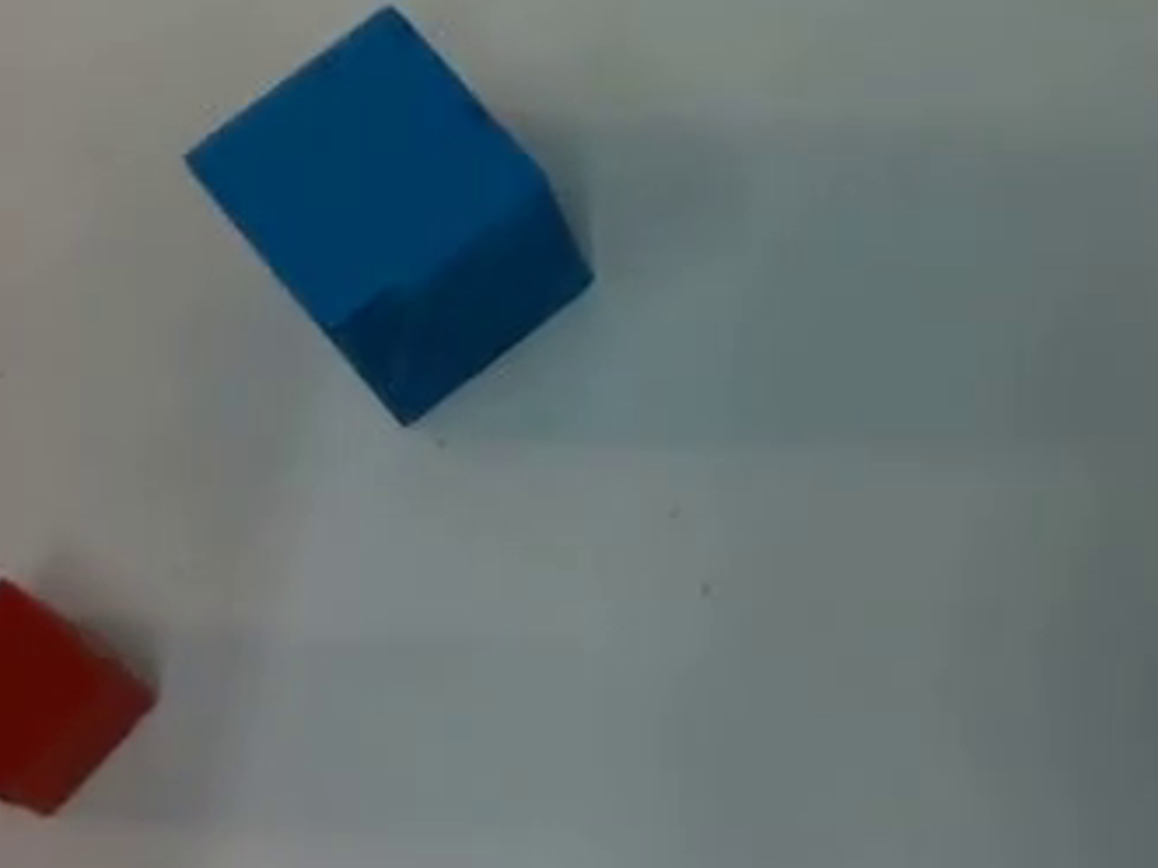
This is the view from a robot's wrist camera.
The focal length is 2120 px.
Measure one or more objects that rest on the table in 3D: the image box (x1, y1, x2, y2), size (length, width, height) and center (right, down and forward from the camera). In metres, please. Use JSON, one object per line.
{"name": "blue cube", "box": [189, 7, 591, 424], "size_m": [0.052, 0.048, 0.050], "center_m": [-0.033, -0.038, 0.420]}

